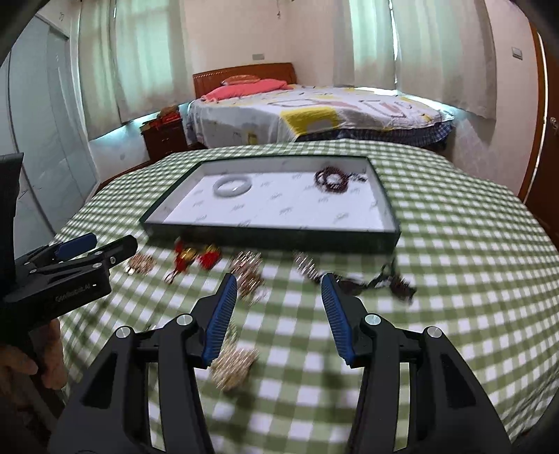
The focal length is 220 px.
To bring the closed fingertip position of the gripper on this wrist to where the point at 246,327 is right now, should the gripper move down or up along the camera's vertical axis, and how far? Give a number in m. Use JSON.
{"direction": "down", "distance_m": 0.052}

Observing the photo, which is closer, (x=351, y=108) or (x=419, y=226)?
(x=419, y=226)

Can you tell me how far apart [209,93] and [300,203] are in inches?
92.23

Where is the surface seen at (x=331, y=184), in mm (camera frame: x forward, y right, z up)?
(328, 81, 64)

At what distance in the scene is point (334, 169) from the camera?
36.7cm

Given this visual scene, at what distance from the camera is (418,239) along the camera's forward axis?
0.230 m

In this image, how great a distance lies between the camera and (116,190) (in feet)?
1.552

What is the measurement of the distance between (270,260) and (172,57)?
2.655 meters

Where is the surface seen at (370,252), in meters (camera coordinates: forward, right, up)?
(0.218, 0.098, -0.029)

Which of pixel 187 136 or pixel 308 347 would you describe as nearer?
pixel 308 347

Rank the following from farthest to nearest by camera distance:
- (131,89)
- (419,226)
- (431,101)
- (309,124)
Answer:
(131,89), (431,101), (309,124), (419,226)

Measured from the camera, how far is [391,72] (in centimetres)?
132.0

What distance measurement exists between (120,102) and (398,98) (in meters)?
2.639

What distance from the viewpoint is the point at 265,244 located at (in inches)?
9.27

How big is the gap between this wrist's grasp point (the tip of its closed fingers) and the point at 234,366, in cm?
7.5

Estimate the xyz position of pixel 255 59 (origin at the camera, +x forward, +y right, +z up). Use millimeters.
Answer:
(2188, -321, 2174)

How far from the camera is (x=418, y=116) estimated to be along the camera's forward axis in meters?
0.953

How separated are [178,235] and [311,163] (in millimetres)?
257

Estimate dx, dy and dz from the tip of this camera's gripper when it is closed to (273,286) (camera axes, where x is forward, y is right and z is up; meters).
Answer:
(0.075, -0.007, -0.023)

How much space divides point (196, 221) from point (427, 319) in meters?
0.313

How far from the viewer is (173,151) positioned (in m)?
1.995

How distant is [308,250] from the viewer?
0.231 meters

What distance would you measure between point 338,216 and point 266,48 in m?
3.023

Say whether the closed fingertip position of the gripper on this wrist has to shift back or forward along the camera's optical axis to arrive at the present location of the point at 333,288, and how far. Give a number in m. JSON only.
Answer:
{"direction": "back", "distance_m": 0.028}

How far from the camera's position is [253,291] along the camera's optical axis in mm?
201

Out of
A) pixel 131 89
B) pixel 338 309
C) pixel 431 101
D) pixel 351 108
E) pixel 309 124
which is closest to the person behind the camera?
pixel 338 309

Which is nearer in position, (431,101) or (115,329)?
(115,329)
